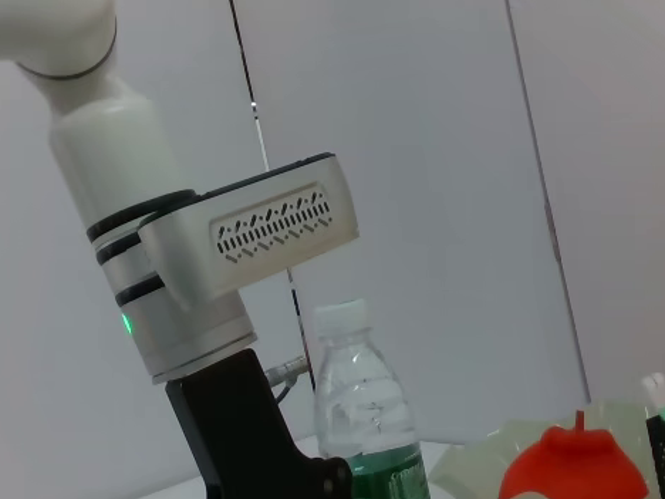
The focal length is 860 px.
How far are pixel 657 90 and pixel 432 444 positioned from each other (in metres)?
0.422

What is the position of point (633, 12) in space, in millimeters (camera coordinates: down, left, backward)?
(-164, -208, -601)

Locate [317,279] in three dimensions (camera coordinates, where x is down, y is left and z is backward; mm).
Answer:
(34, 17, -977)

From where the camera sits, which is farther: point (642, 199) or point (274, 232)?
point (642, 199)

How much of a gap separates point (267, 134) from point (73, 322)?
0.997 ft

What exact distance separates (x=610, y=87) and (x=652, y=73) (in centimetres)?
3.5

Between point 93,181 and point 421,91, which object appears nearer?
point 93,181

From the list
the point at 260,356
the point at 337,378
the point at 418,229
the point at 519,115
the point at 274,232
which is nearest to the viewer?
the point at 274,232

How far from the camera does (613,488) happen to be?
0.482 metres

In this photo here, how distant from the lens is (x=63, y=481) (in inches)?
33.94

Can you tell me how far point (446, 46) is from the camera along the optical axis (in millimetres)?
751

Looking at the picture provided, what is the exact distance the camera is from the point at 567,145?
66.8 centimetres

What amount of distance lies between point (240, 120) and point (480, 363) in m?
0.405

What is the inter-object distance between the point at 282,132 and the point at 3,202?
1.001 feet

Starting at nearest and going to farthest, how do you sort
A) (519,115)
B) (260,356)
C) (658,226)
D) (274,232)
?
(274,232) < (658,226) < (519,115) < (260,356)

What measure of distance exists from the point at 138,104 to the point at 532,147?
0.381 m

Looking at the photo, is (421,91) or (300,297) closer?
(421,91)

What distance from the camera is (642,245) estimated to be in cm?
62.9

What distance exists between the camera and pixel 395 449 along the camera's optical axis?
0.490 m

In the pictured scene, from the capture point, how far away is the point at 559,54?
25.88 inches

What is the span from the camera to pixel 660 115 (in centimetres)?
60.0

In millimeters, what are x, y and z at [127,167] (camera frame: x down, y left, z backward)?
(-38, 95, -399)

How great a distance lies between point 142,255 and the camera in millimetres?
386
